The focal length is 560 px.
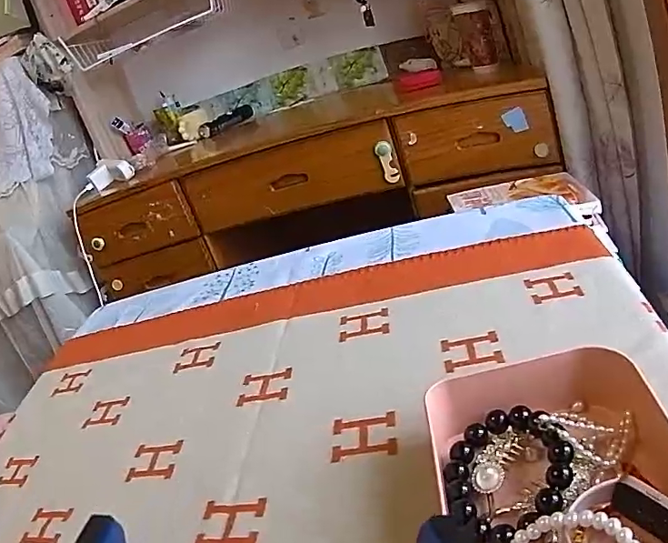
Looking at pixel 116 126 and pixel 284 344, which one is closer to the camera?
pixel 284 344

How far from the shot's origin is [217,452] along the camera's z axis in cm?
39.8

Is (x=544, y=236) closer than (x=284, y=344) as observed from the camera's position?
No

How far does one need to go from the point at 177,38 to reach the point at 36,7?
45.4 cm

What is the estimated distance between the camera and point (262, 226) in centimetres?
132.8

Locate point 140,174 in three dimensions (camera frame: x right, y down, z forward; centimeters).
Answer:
(-48.7, -26.3, 135.9)

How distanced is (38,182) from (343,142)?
33.77 inches

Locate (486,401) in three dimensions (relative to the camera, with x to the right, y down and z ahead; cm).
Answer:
(9.5, 7.7, 32.7)

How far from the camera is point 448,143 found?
1117 millimetres

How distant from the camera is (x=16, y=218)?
1.33 m

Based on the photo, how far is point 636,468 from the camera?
265mm

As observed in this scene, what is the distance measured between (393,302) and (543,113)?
0.74 m

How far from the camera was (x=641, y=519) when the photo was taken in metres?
0.22

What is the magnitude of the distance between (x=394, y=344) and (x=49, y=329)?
1.23m

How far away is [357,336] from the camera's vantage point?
48.7 cm

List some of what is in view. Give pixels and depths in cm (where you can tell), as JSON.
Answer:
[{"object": "black bead bracelet", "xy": [519, 420]}, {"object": "pink watch", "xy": [644, 511], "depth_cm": 22.1}, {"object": "white pearl bracelet", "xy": [578, 520]}]

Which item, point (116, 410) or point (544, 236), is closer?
point (116, 410)

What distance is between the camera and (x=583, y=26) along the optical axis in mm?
925
